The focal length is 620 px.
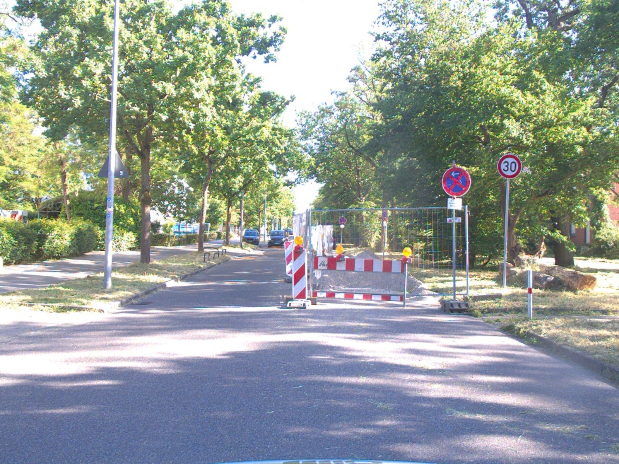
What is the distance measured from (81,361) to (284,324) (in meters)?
3.76

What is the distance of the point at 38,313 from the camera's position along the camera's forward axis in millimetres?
11973

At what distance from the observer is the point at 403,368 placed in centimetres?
711

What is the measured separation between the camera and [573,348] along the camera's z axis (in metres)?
8.28

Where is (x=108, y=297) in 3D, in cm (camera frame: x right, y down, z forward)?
(-457, 142, 1414)

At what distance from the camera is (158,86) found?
18.6 meters

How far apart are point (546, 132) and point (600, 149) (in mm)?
2585

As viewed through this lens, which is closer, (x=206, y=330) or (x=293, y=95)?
(x=206, y=330)

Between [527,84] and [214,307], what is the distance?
47.9 feet

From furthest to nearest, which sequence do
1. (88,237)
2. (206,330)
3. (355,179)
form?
(355,179) → (88,237) → (206,330)

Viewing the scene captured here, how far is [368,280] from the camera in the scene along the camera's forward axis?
1853cm

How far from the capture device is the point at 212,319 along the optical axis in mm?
11296

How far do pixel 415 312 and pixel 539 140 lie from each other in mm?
10302

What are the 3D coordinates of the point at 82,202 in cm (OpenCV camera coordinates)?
(-1304, -160, 3577)

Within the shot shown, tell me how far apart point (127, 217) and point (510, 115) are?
81.9ft

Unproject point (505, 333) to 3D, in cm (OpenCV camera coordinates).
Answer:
(315, 155, 1009)

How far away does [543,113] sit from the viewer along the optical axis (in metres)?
20.3

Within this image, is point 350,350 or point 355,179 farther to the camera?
point 355,179

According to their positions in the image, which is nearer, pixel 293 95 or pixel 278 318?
pixel 278 318

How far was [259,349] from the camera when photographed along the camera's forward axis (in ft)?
27.4

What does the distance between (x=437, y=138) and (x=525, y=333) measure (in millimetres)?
11361

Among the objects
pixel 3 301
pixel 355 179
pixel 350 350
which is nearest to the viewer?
pixel 350 350

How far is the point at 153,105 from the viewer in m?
23.1
